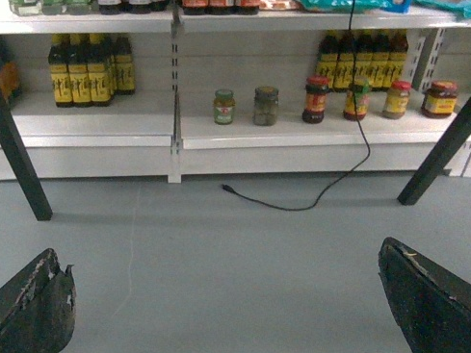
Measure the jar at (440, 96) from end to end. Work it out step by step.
True size ≈ 11.4 cm
Edge pixels: (434, 117), (445, 81)
Apparent size = √((445 - 434)² + (117 - 81)²) = 38 px
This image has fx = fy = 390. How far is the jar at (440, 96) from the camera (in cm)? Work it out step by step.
Distance = focal length × true size / apparent size = 390 × 11.4 / 38 = 117.0 cm
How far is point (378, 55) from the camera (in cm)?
138.5
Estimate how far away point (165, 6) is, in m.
1.166
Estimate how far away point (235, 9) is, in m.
1.057
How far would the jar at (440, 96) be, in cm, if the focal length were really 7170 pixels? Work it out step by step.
Distance = focal length × true size / apparent size = 7170 × 11.4 / 38 = 2151.0 cm
